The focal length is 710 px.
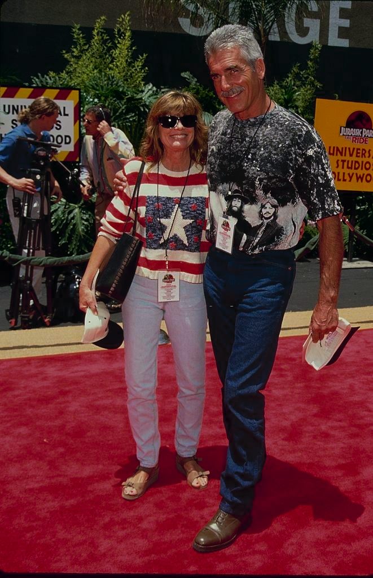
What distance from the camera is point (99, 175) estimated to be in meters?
7.70

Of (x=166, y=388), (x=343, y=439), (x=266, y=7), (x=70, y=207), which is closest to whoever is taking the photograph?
(x=343, y=439)

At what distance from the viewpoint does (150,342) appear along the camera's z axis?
340 cm

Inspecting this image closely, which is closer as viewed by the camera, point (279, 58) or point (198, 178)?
point (198, 178)

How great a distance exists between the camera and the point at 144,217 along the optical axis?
3.35m

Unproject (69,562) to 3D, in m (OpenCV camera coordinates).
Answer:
(-0.47, 1.10, 2.86)

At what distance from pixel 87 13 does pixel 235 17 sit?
3.14 meters

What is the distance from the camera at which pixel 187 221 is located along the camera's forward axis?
10.9ft

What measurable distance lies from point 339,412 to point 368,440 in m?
0.43

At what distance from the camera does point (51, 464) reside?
12.4 ft

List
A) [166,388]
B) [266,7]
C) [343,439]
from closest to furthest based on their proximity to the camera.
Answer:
1. [343,439]
2. [166,388]
3. [266,7]

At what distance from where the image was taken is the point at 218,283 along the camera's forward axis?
3.12 meters

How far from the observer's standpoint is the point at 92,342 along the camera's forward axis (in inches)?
138

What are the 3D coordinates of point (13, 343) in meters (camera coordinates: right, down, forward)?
(-1.47, 0.46, 6.03)

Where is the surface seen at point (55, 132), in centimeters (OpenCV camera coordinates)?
(-159, -190, 866)

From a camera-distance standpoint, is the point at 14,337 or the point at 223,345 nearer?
the point at 223,345

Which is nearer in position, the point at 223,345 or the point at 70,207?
the point at 223,345

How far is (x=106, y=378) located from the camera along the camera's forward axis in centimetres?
515

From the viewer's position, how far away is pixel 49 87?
859 cm

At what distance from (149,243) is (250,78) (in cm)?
89

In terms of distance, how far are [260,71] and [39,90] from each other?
6.12 metres

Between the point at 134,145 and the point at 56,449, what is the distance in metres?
6.61

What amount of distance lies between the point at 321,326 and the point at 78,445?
175 centimetres
